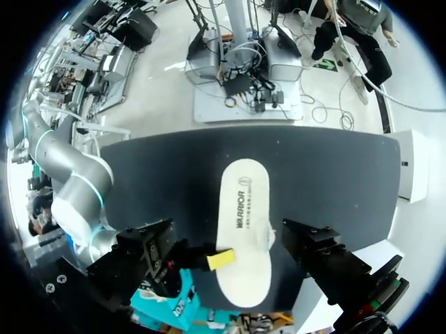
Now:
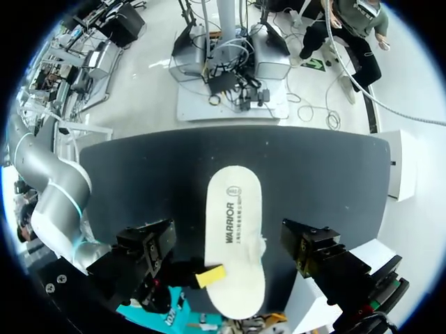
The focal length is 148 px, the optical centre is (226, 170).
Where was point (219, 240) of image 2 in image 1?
[230, 225]
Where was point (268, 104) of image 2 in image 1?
[282, 106]
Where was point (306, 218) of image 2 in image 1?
[316, 215]
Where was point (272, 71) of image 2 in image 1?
[285, 73]
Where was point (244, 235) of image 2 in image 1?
[253, 221]
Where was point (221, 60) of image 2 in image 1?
[235, 63]
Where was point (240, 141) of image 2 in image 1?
[253, 140]
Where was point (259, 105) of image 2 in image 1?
[274, 107]
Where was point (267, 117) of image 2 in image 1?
[281, 119]
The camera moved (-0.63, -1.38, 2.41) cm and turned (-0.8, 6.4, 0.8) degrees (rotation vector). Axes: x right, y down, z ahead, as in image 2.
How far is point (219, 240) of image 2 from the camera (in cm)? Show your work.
In image 1: (230, 225)
Lens distortion: too large to triangulate
Depth ≈ 16.6 cm
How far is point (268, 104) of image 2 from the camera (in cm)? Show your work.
In image 1: (282, 106)
Lens distortion: too large to triangulate
Depth ≈ 91.4 cm
